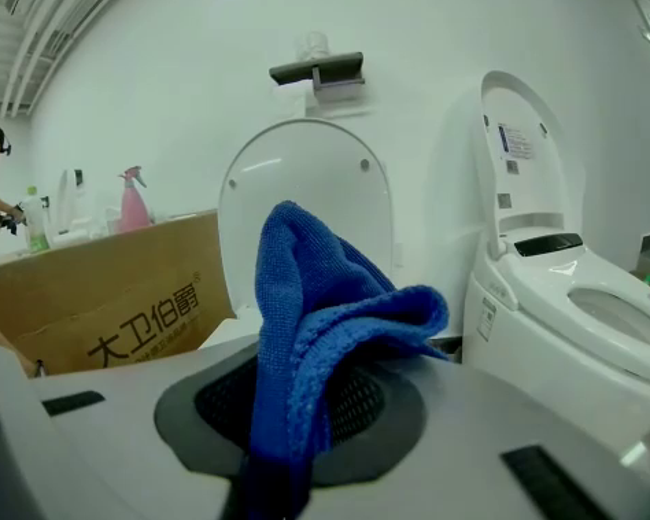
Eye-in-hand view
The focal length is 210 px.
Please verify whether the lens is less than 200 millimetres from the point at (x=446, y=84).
Nope

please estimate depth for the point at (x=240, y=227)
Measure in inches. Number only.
16.5

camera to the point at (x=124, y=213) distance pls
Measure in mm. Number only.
433

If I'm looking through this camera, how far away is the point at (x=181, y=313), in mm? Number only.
506

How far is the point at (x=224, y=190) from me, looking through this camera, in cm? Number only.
40.5

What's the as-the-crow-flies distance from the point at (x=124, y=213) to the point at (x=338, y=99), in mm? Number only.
789

